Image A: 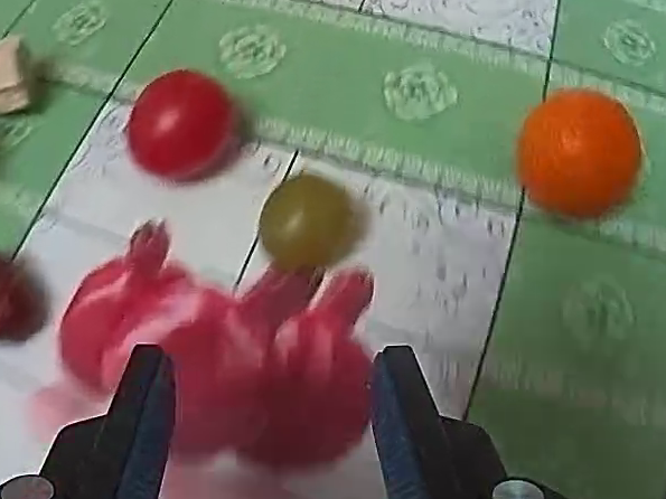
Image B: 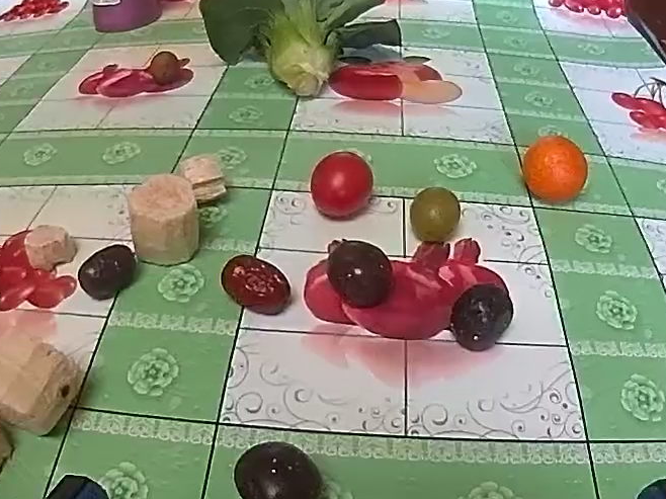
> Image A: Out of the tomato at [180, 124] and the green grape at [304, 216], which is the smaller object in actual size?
the green grape
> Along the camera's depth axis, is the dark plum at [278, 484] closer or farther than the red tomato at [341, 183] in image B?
closer
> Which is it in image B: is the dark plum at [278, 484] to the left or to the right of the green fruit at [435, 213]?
left
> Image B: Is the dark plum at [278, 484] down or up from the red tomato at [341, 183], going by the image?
down
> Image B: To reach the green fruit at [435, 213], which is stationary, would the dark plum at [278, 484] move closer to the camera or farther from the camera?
farther
